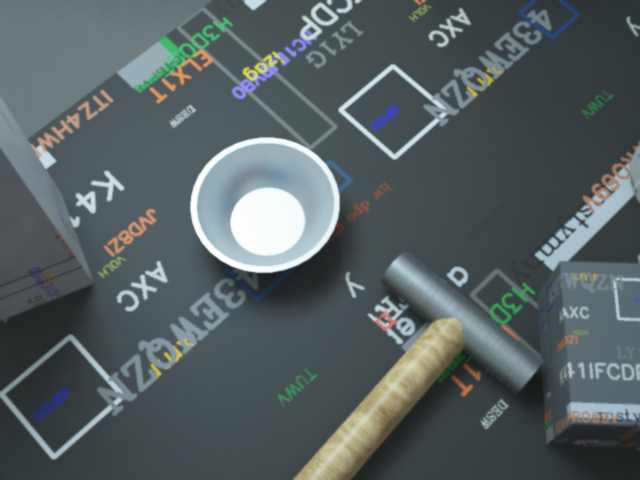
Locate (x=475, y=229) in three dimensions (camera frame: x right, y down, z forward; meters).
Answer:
(0.106, -0.007, 0.595)

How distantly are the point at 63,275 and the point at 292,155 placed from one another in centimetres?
16.8

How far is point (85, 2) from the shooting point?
5.438ft

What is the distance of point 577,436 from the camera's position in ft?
1.680

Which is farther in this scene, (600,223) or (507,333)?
(600,223)

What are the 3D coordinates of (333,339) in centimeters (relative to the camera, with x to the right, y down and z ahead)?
(0.9, 6.4, 56.4)

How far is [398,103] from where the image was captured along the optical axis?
2.082 feet

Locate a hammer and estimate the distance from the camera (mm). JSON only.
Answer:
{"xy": [421, 366], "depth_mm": 531}

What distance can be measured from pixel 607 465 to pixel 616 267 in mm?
122

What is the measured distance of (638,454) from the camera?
53.5 centimetres

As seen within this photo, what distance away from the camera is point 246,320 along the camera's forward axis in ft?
1.869

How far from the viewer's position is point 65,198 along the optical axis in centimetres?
60.5

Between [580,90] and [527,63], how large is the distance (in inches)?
1.71

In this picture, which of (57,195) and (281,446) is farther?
(57,195)

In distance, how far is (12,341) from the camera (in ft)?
1.853

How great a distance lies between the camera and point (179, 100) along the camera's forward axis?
636mm

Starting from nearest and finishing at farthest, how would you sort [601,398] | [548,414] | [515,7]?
[601,398], [548,414], [515,7]
